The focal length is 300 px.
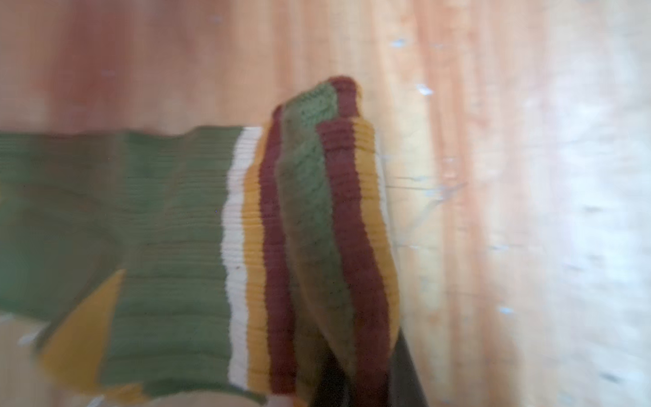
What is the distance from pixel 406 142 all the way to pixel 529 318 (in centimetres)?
6.3

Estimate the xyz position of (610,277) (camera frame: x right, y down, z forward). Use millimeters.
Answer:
(80, 19, 76)

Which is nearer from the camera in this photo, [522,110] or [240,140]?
[522,110]

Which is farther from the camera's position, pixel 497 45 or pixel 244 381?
pixel 244 381

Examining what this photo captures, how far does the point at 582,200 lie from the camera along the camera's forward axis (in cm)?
7.8

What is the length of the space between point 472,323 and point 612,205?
52mm

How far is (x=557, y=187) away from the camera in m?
0.081

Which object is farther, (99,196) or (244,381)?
(99,196)

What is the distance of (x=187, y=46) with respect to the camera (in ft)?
0.476

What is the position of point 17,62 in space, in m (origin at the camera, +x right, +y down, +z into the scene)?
(-0.191, -0.084, 0.207)

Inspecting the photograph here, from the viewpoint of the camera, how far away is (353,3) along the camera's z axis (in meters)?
0.108

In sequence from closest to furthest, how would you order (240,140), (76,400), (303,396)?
(303,396), (240,140), (76,400)

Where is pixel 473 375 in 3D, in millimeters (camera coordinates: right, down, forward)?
(46, 49, 93)

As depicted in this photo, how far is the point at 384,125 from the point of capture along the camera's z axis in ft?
0.341

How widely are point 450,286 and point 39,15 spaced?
0.273 m

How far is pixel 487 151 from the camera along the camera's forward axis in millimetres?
89

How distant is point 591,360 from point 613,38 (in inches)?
3.41

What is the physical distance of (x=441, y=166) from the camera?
0.314 feet

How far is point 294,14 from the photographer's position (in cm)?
12.0

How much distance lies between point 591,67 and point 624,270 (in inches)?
2.16

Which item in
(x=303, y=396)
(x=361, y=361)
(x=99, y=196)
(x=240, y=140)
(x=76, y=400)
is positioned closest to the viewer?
(x=361, y=361)

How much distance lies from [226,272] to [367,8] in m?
0.106

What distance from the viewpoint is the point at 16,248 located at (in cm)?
18.3
